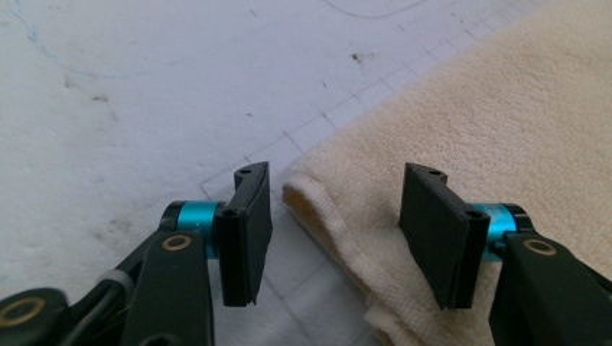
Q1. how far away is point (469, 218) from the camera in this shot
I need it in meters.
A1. Roughly 0.069 metres.

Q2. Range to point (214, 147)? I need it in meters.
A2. Estimated at 0.118 metres.

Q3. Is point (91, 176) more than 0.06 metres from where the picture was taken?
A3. Yes.

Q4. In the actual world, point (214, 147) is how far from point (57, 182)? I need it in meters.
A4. Just about 0.051 metres.

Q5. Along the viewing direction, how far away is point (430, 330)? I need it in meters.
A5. It's about 0.080 metres away.

